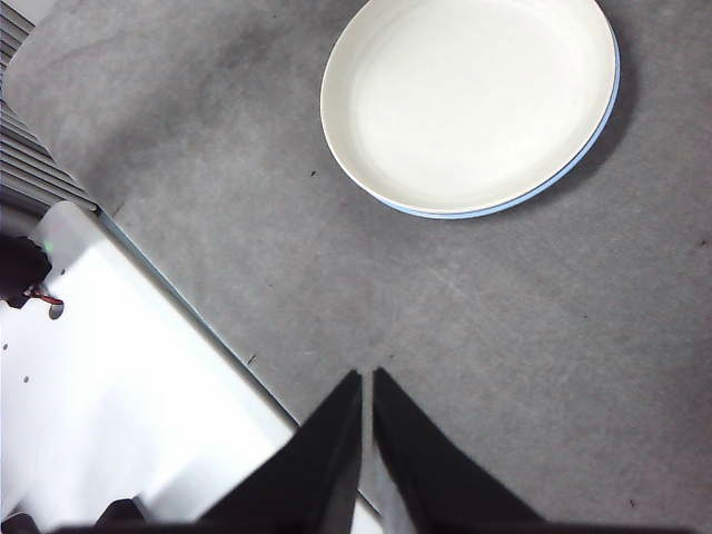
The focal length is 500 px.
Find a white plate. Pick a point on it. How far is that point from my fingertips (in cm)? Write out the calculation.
Where the fingertips would meet: pixel (368, 386), depth ≈ 12.3 cm
White plate: pixel (467, 100), depth ≈ 37.4 cm
Ahead = object depth − fingertip depth = 37.4 − 12.3 = 25.1 cm
Right of the fingertips ≈ 7.6 cm
Down from the fingertips ≈ -15.2 cm
Distance = √(ahead² + right² + down²) = √(25.1² + 7.6² + (-15.2)²) = 30.3 cm
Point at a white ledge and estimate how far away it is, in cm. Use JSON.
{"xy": [101, 389], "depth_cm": 42.8}
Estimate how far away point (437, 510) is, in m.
0.07
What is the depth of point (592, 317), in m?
0.30
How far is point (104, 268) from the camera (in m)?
0.47
